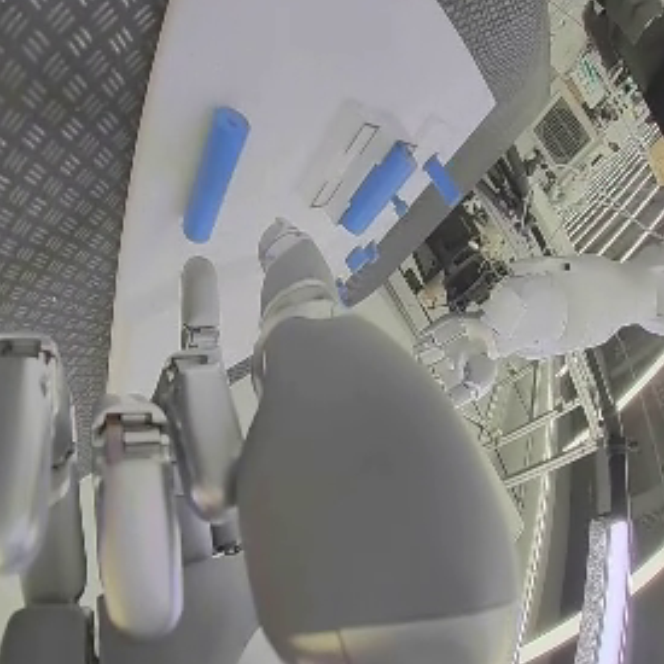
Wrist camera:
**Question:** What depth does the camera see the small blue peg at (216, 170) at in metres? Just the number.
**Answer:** 0.112

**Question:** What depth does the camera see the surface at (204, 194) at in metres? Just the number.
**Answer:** 0.118

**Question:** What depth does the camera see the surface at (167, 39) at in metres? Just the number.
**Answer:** 0.074

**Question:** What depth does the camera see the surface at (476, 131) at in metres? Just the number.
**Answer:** 0.372

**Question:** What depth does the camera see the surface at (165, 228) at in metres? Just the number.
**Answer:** 0.134

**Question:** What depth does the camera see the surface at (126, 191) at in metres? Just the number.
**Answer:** 0.108

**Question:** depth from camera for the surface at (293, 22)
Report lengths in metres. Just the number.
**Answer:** 0.100

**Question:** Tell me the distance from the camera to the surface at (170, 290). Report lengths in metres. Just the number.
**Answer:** 0.174

